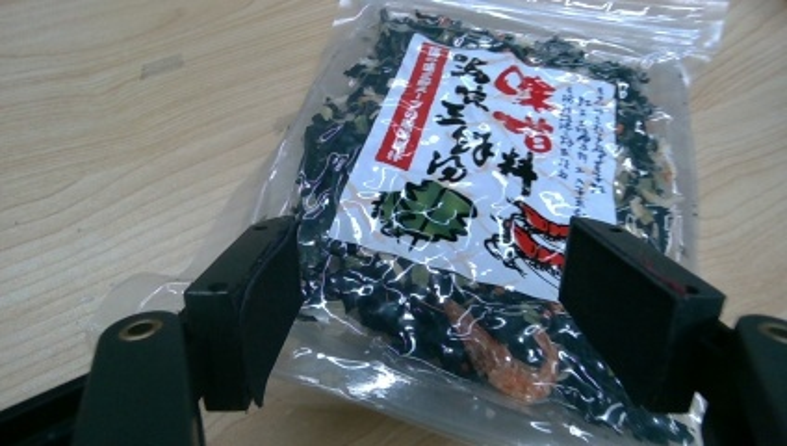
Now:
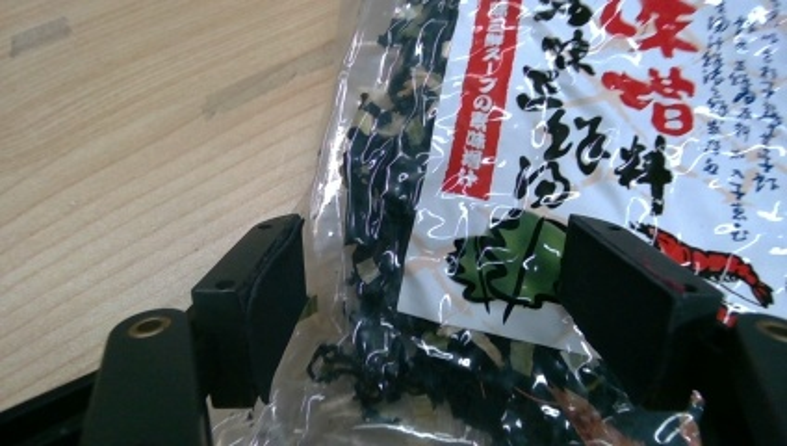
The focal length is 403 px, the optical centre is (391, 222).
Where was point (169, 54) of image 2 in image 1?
[252, 85]
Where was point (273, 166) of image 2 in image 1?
hidden
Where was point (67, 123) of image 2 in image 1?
[174, 129]
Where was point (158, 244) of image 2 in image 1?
[232, 222]
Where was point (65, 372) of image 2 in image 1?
[158, 304]
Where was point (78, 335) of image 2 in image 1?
[169, 280]
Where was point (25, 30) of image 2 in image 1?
[152, 61]
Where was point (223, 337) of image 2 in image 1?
on the gripper
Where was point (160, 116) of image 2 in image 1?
[241, 129]
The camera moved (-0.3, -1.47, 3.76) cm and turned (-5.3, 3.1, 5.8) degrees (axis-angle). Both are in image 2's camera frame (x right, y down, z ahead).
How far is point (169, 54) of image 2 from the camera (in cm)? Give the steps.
Match in image 1: (252, 85)
Lens distortion: small
Corrected for the turn = (252, 85) rotated by (5.3, -3.1, -5.8) degrees = (206, 55)
Shift in x = 206 - 169 = 37 px
Pixels from centre = 206 - 391 = -185 px
Depth = (focal length × move right - pixels from centre × move ahead) / shift = (403 × (-0.3) - (-185) × 3.76) / 37 = (-120.9 - (-695.6)) / 37 = 574.7 / 37 = 15.5 cm
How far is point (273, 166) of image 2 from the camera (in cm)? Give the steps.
Match in image 1: hidden, so can't triangulate
Estimated depth ≈ 13.4 cm
